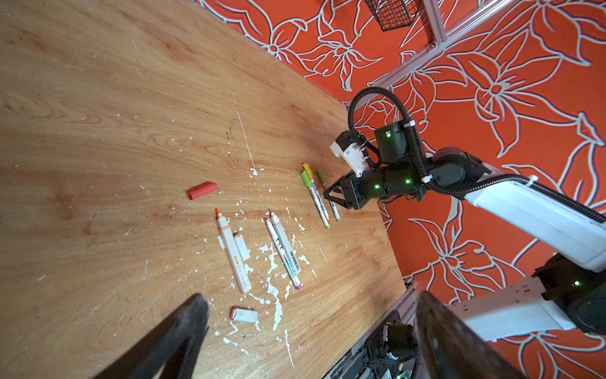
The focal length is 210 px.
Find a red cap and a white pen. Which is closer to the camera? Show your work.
Red cap: pixel (205, 188), depth ≈ 31.2 cm
White pen: pixel (270, 226), depth ≈ 38.4 cm
Comparison: 31.2 < 38.4
Answer: red cap
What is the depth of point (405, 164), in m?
0.38
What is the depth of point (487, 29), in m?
0.69
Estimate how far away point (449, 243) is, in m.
0.73
